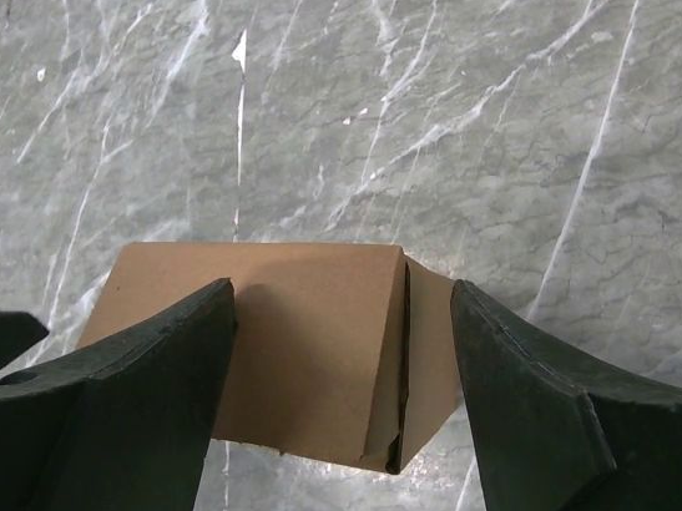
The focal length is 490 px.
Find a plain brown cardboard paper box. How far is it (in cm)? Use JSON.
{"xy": [343, 322], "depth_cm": 14.1}
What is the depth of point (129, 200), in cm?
31.7
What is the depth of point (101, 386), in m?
0.073
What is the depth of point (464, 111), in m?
0.249
